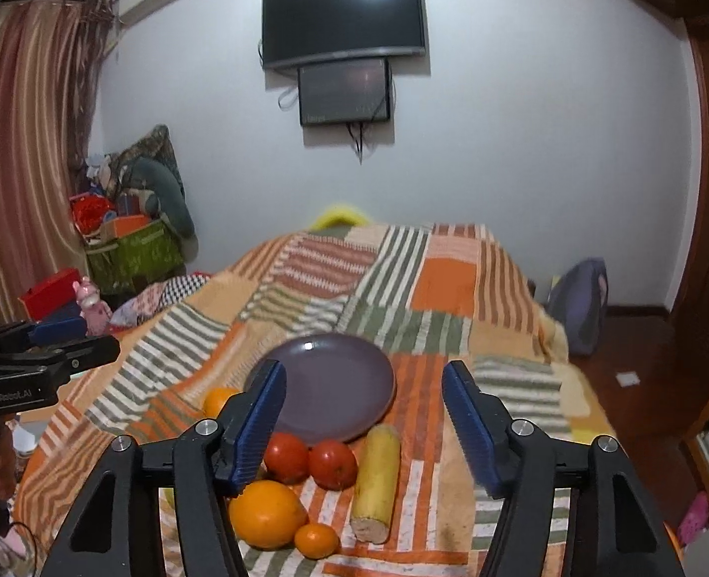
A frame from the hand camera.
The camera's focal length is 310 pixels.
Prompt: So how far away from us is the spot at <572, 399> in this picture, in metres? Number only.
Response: 0.317

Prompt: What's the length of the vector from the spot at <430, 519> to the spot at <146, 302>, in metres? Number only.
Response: 1.132

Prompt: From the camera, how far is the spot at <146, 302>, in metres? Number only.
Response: 0.956

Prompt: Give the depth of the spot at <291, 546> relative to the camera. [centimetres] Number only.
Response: 18.4

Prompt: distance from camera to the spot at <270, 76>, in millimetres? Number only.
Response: 1178

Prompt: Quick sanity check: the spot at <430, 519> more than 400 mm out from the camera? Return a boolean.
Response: False

